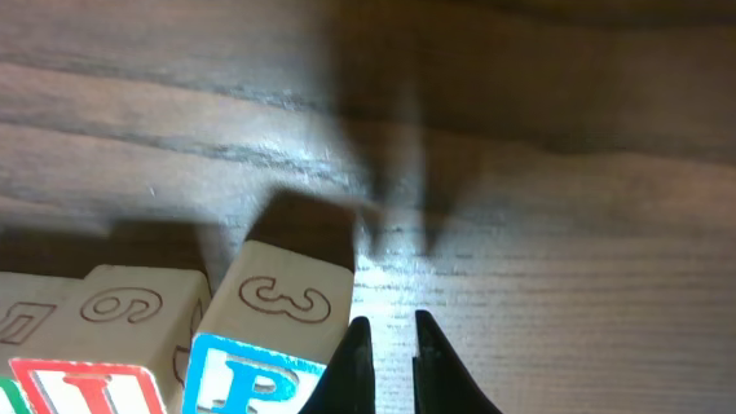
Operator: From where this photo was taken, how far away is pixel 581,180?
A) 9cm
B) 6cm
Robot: A
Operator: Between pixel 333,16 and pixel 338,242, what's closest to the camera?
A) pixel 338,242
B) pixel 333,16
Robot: B
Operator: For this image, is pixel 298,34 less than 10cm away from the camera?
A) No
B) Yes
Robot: B
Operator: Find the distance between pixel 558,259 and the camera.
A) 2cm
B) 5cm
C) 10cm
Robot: C
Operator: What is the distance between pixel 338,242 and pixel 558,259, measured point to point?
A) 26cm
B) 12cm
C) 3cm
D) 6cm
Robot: D
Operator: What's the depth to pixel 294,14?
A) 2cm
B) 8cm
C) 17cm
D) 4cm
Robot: B
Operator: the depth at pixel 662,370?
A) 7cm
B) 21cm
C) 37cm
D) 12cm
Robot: D
